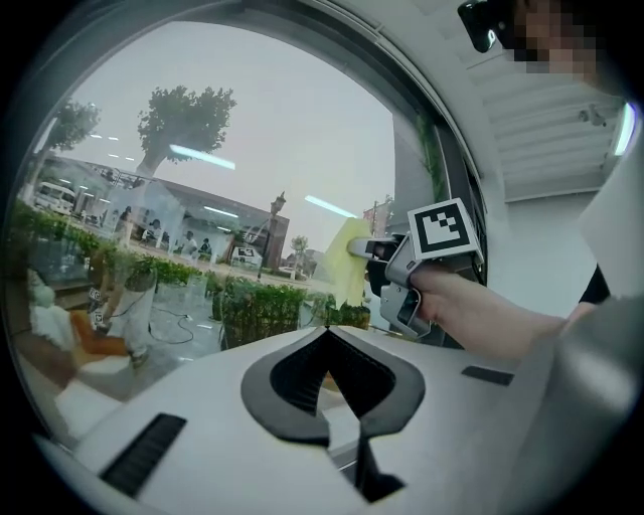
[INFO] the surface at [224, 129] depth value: 35.6 centimeters
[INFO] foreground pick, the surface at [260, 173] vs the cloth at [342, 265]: The cloth at [342, 265]
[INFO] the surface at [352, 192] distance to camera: 59.4 centimeters
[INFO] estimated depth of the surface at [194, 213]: 34.2 centimeters
